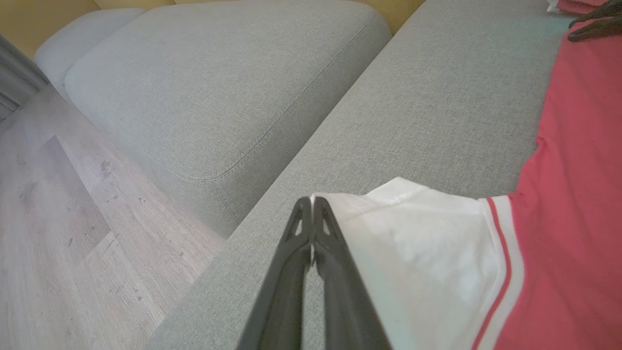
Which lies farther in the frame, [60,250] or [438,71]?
[60,250]

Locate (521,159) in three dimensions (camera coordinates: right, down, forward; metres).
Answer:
(0.174, -0.021, 0.190)

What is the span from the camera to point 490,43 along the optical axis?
0.28 meters

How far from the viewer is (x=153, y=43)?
2.140ft

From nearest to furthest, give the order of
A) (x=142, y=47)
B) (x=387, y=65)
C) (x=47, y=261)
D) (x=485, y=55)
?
(x=485, y=55), (x=387, y=65), (x=142, y=47), (x=47, y=261)

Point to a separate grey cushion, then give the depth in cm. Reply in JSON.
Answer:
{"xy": [219, 87], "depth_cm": 42.8}

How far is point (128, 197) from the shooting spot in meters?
0.90

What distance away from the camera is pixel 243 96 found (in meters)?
0.40

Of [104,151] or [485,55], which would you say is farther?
[104,151]

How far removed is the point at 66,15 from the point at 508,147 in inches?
99.75

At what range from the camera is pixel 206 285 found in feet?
0.76

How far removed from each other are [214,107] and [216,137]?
0.07m

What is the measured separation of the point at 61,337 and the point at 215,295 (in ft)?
2.83

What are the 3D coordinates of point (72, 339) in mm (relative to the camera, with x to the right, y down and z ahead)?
(-697, 451, 643)

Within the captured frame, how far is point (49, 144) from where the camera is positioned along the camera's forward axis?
1361mm

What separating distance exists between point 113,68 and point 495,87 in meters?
0.88

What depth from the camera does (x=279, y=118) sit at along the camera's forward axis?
38.2cm

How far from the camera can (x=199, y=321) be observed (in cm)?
21.0
